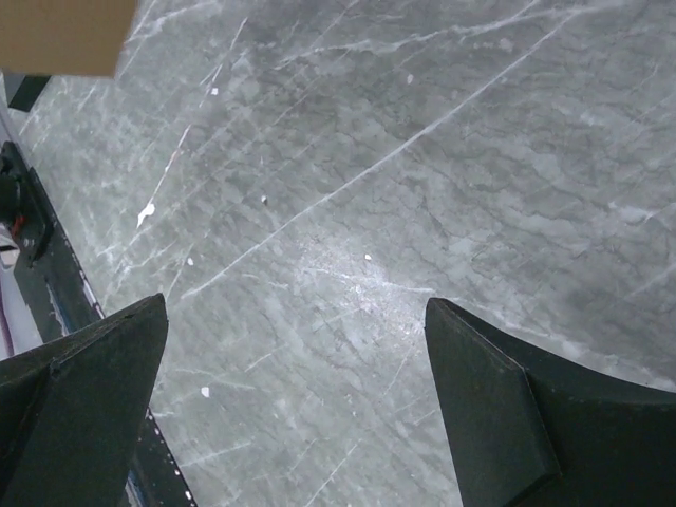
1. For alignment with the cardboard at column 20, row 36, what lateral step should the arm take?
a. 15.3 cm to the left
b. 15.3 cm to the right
a. 15.3 cm to the left
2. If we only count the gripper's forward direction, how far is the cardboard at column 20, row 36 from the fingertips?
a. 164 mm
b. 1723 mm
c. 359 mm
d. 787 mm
a. 164 mm
